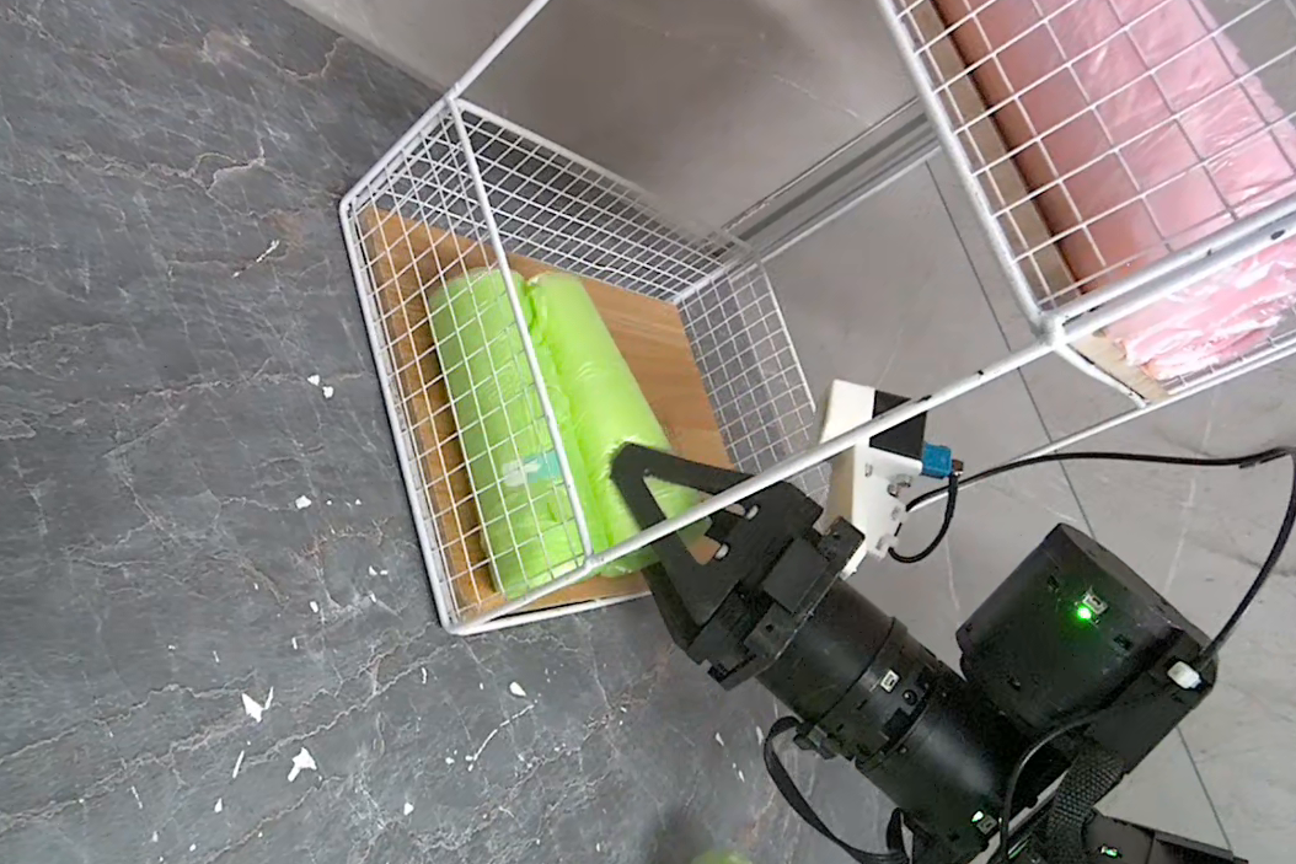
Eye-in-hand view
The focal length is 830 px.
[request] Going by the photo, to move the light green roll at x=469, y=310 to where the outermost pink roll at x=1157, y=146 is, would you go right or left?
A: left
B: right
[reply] B
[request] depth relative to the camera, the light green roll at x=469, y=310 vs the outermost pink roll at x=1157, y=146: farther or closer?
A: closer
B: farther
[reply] B
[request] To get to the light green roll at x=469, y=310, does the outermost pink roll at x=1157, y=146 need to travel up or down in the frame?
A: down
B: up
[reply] A
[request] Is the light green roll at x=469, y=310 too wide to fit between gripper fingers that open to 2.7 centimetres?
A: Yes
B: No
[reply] A
